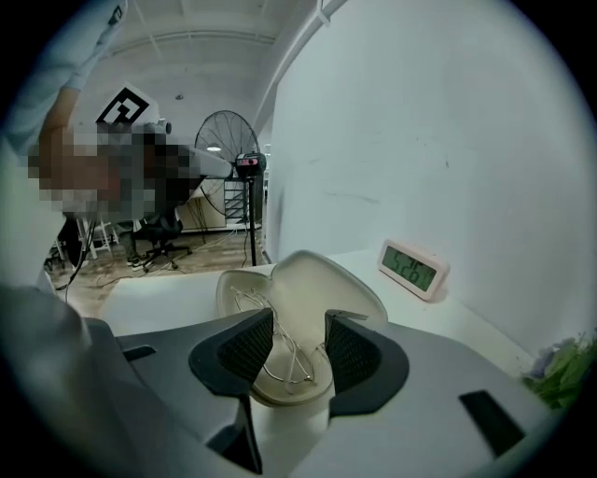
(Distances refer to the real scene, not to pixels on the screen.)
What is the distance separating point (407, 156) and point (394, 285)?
0.985ft

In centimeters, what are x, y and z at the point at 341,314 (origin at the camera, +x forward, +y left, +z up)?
(9.9, -3.2, -5.7)

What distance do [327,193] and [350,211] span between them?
0.495 ft

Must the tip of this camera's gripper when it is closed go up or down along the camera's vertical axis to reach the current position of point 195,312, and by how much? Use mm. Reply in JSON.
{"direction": "down", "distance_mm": 42}

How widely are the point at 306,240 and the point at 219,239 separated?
6.297 feet

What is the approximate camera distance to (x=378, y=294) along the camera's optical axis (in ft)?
0.698

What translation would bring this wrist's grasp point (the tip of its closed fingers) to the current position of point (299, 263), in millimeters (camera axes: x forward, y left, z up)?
(91, -7, 19)

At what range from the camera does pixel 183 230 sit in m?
1.934

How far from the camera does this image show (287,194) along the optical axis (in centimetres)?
98.8

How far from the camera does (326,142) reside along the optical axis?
0.529 metres

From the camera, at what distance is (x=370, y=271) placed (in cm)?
28.1

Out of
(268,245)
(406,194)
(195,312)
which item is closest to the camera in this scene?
(195,312)

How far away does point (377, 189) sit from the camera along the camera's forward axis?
0.356 metres

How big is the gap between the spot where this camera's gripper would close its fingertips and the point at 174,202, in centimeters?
21.7

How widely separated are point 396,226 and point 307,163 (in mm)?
570

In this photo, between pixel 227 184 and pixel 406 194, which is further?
pixel 227 184

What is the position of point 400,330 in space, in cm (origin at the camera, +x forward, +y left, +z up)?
(6.4, -5.9, -5.3)

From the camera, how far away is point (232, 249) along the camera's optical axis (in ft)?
6.221

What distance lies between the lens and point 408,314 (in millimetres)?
171

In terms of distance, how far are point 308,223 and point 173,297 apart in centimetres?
64.4

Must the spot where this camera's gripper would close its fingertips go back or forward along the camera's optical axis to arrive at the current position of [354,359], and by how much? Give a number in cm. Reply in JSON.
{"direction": "back", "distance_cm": 3.7}

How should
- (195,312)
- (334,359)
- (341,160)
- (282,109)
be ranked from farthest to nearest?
(282,109)
(341,160)
(195,312)
(334,359)

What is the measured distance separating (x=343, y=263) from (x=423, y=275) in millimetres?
161

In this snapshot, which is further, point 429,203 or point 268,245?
point 268,245

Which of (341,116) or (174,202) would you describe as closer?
(174,202)

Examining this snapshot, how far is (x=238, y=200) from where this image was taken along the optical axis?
2422mm

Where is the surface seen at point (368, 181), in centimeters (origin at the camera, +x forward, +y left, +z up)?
(37.7, -20.5, 17.4)
